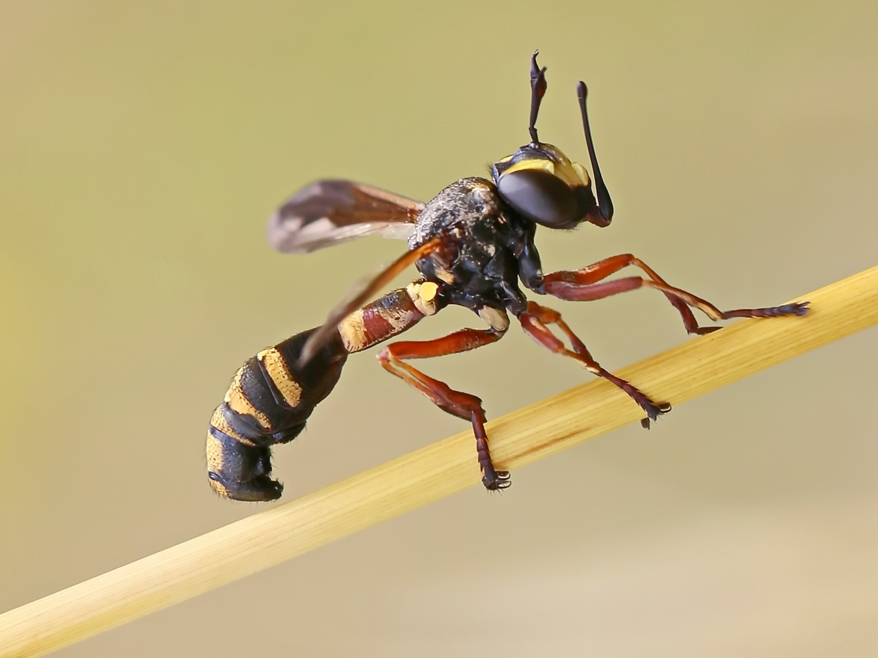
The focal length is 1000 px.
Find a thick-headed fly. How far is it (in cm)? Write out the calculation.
Location: (451, 273)
Endpoints: (211, 421), (613, 209)
Apparent size = √((613 - 211)² + (421 - 209)²) = 454 px
True size ≈ 1.1 cm
Depth = focal length × true size / apparent size = 1000 × 1.1 / 454 = 2.4 cm
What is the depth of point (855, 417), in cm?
3.6
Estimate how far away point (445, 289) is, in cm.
2.6
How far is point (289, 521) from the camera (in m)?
0.023
